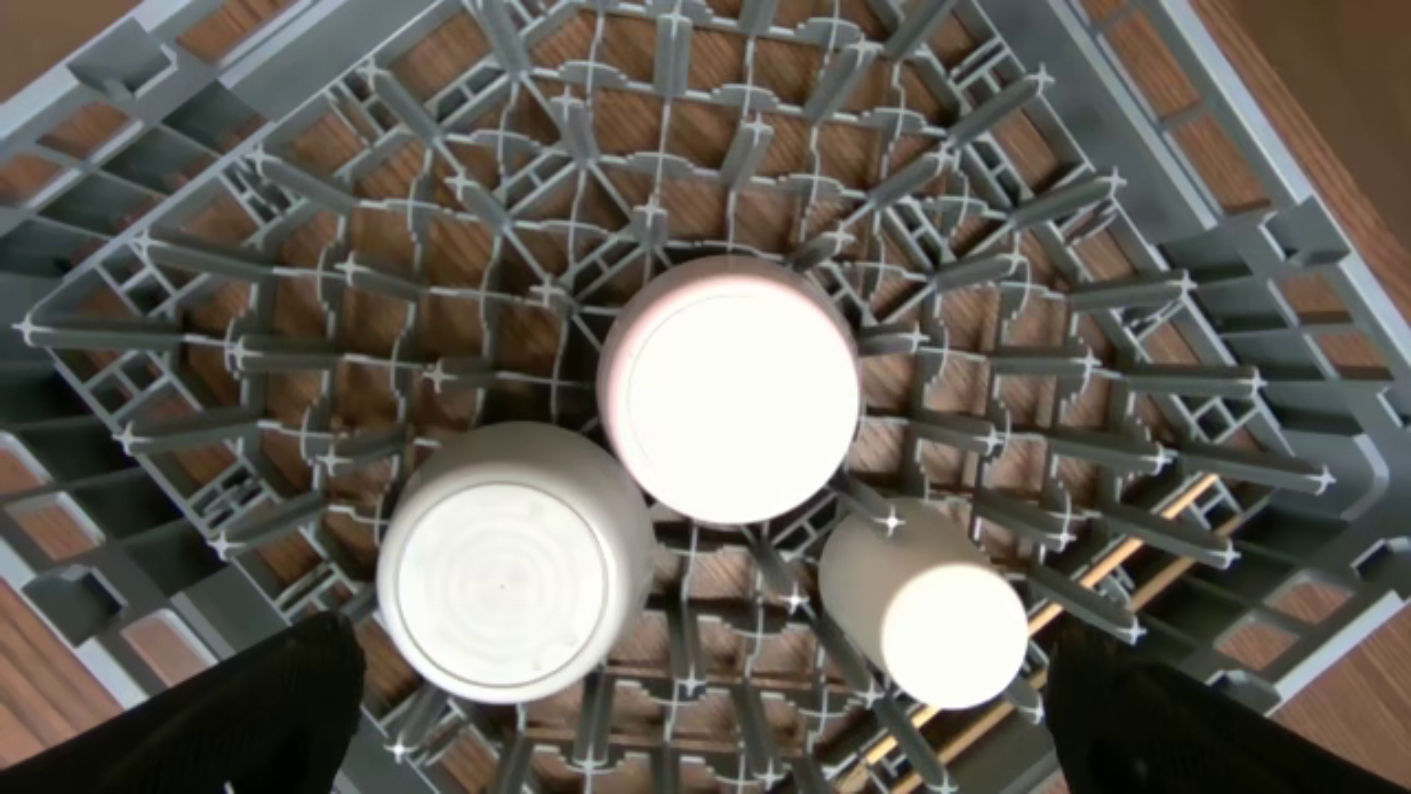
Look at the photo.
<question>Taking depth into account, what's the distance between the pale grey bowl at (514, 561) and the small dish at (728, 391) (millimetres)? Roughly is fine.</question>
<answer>106 mm</answer>
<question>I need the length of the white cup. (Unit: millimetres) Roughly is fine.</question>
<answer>100 mm</answer>
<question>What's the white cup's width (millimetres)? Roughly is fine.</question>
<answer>62 mm</answer>
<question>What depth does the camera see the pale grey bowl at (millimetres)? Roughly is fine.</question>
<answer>278 mm</answer>
